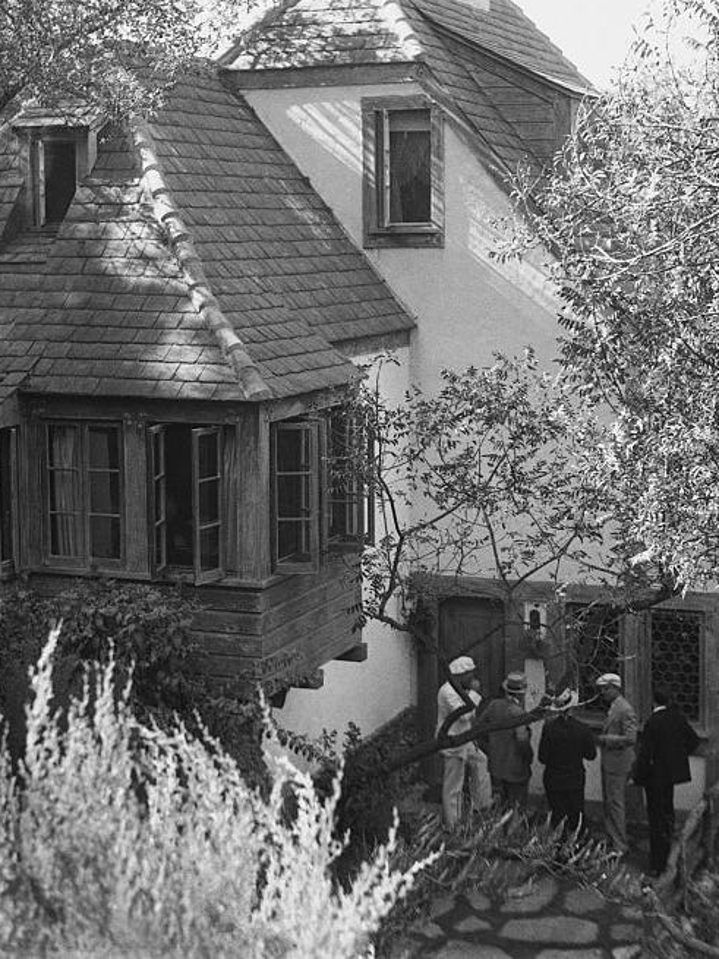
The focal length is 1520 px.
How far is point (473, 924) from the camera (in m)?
11.906
